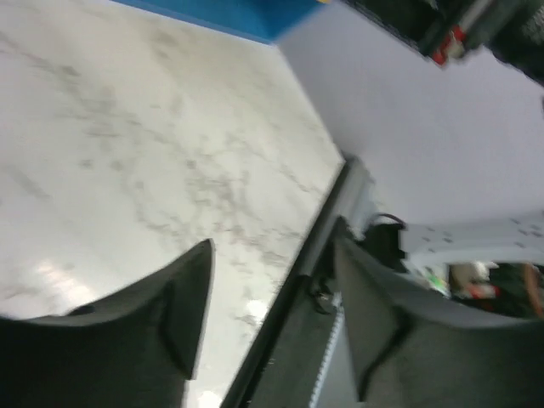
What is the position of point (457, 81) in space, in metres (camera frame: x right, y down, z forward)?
(0.343, -0.236, 0.626)

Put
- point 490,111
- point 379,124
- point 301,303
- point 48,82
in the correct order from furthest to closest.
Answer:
point 379,124
point 490,111
point 301,303
point 48,82

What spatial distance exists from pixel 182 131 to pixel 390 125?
0.49 meters

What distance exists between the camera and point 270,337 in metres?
0.48

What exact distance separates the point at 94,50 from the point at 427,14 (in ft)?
1.12

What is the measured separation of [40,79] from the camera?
0.32 metres

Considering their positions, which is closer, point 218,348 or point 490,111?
point 218,348

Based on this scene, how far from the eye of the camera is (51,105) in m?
0.32

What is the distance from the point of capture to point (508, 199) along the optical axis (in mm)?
752

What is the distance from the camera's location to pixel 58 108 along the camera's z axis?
323 millimetres

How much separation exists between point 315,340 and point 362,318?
0.48 meters

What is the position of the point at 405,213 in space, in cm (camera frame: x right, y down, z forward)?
(34.3, 2.2, 89.0)

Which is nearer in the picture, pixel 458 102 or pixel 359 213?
pixel 458 102

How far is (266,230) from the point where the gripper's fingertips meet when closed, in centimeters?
36.6

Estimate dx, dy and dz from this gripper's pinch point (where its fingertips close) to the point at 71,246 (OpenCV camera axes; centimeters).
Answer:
(-19.0, 1.9, 15.8)

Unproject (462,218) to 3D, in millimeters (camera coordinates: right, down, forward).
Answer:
(468, 31, 832)

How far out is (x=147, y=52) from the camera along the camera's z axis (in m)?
0.41

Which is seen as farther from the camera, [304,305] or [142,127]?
[304,305]

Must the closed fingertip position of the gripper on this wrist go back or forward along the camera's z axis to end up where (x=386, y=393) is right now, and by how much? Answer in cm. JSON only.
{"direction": "back", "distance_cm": 7.0}

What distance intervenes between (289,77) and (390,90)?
0.700 feet

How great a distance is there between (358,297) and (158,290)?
2.35 inches

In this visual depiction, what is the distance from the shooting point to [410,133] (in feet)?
2.40

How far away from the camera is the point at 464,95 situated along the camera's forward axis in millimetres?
638

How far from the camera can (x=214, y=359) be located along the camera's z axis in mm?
400

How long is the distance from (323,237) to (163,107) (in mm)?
356

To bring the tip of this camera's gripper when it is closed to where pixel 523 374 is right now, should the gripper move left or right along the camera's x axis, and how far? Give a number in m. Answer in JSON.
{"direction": "right", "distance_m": 0.032}

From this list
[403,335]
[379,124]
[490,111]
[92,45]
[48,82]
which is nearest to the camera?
[403,335]
